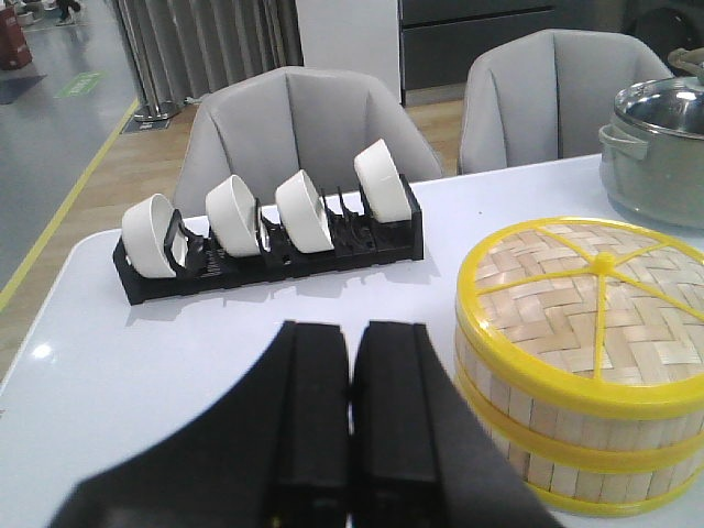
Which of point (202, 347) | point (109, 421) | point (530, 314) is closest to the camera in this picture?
point (530, 314)

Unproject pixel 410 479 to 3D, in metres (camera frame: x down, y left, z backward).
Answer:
(0.031, -0.008, -0.071)

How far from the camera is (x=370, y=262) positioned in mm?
741

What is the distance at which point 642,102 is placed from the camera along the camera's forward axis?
2.579 feet

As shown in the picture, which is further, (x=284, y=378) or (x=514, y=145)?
(x=514, y=145)

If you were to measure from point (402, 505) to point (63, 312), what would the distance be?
0.761 meters

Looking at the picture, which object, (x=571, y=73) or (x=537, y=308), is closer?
(x=537, y=308)

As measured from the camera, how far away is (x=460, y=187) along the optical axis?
0.914 m

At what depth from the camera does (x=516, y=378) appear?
39.4 centimetres

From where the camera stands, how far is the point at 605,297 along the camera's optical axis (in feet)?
1.346

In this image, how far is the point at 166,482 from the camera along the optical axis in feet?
0.206

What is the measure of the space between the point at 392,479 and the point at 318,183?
100.3 cm

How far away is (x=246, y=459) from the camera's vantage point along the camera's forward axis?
2.69 inches

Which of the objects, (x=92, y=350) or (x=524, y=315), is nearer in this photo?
(x=524, y=315)

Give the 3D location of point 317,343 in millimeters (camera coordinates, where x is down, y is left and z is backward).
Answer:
(20, 7, -101)

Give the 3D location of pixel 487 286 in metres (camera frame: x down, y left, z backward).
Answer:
(0.039, -0.112, -0.449)

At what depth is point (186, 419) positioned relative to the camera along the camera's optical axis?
55.2 cm

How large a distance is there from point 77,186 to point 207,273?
277.2 cm

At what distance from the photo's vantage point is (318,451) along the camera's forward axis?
2.98 inches

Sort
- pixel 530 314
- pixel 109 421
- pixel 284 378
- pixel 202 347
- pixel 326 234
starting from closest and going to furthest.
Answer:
1. pixel 284 378
2. pixel 530 314
3. pixel 109 421
4. pixel 202 347
5. pixel 326 234

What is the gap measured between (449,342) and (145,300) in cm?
40.6

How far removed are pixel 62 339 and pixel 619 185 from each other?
2.543 ft
